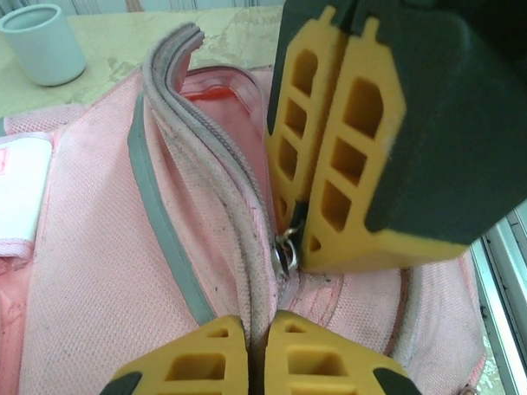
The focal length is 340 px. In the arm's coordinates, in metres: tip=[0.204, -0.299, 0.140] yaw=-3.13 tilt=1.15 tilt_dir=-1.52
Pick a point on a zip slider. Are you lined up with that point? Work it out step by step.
Zip slider: at (284, 253)
Where the gripper would land if lowered straight down: (258, 333)
Offset right in the image ≈ 0.008 m
Offset up in the image ≈ 0.023 m
Image right, in the arm's axes = (cos(yaw), sin(yaw)) = (cos(-3.13), sin(-3.13)) = (-1.000, -0.012)
Image up, in the arm's axes = (-sin(yaw), cos(yaw)) = (0.012, -1.000)
Move = offset right × image right + offset up × image up = 0.008 × (-1.000, -0.012) + 0.023 × (0.012, -1.000) = (-0.008, -0.023) m
Goal = tip + move = (0.204, -0.299) + (-0.008, -0.023) = (0.196, -0.322) m
Length of the move = √((-0.008)² + (-0.023)²) = 0.024 m
Lined up (within 0.02 m)? 0.024 ≥ 0.02, so no
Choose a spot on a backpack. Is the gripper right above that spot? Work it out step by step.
Backpack: at (152, 244)
Where the gripper would land if lowered straight down: (258, 333)
Offset right in the image ≈ -0.049 m
Offset up in the image ≈ 0.050 m
Image right, in the arm's axes = (cos(yaw), sin(yaw)) = (cos(-3.13), sin(-3.13)) = (-1.000, -0.012)
Image up, in the arm's axes = (-sin(yaw), cos(yaw)) = (0.012, -1.000)
Move = offset right × image right + offset up × image up = -0.049 × (-1.000, -0.012) + 0.050 × (0.012, -1.000) = (0.050, -0.049) m
Goal = tip + move = (0.204, -0.299) + (0.050, -0.049) = (0.254, -0.348) m
Length of the move = √(0.050² + (-0.049)²) = 0.070 m
Lined up (within 0.02 m)? 0.070 ≥ 0.02, so no
